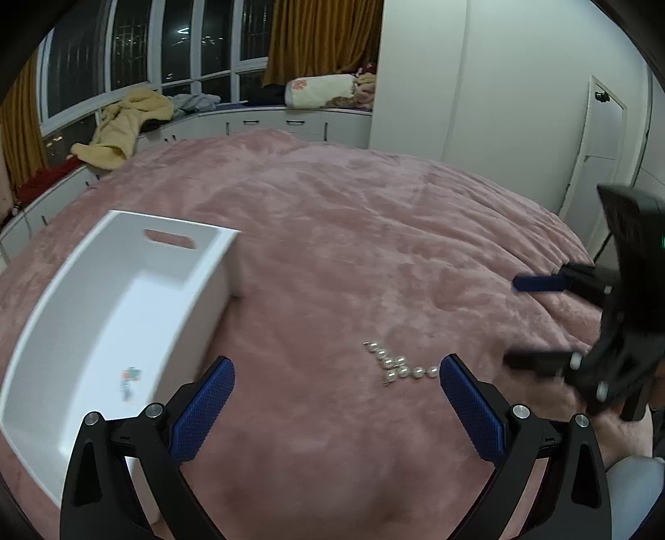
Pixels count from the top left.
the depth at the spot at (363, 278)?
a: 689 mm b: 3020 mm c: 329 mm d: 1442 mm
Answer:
c
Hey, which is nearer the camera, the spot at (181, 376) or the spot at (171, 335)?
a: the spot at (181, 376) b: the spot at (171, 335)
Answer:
b
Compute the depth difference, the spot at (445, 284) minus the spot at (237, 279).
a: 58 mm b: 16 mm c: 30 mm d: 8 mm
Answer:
a
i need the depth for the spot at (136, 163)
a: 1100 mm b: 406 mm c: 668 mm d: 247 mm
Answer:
c
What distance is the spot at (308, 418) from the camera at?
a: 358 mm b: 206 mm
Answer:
b
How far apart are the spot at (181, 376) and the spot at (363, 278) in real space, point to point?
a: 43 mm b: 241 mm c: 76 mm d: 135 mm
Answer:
b
